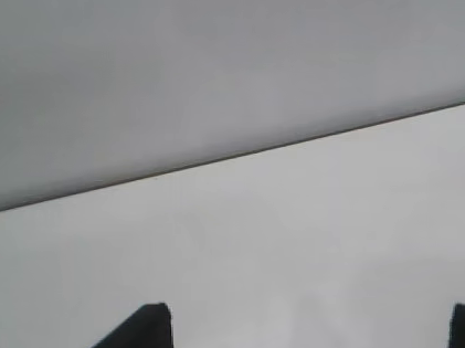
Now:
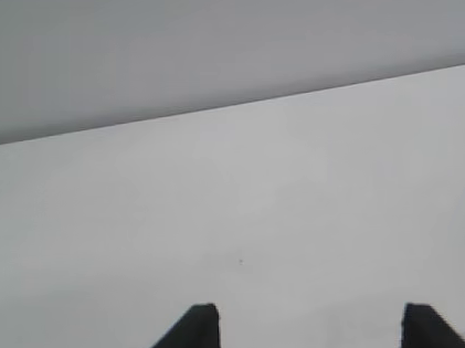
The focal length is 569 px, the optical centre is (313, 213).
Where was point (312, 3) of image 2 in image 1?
[200, 35]
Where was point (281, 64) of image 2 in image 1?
[163, 107]
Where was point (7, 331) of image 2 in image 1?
out of view
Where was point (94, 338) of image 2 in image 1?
out of view
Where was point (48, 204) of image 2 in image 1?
out of view
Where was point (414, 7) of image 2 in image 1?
[356, 31]
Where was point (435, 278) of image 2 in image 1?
out of view
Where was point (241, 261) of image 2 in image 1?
out of view
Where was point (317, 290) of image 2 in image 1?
out of view
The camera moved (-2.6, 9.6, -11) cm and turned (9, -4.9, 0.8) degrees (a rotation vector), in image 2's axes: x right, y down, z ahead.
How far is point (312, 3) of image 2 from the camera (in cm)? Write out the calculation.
In image 1: (200, 35)
Lens distortion: small
With the camera's turn undone = (200, 35) rotated by (-9, 4.9, -0.8) degrees = (251, 132)
Shift in y = 132 - 3 = 129 px
Pixels from centre = 132 - 213 = -81 px
Depth = (focal length × move down - pixels from centre × move ahead) / shift = (569 × 9.6 - (-81) × (-11)) / 129 = (5462.4 - 891) / 129 = 4571.4 / 129 = 35.4 cm
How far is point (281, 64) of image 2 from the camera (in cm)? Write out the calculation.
In image 1: (163, 107)
Lens distortion: small
With the camera's turn undone = (163, 107) rotated by (-9, 4.9, -0.8) degrees = (215, 200)
Shift in y = 200 - 64 = 136 px
Pixels from centre = 200 - 213 = -13 px
Depth = (focal length × move down - pixels from centre × move ahead) / shift = (569 × 9.6 - (-13) × (-11)) / 136 = (5462.4 - 143) / 136 = 5319.4 / 136 = 39.1 cm
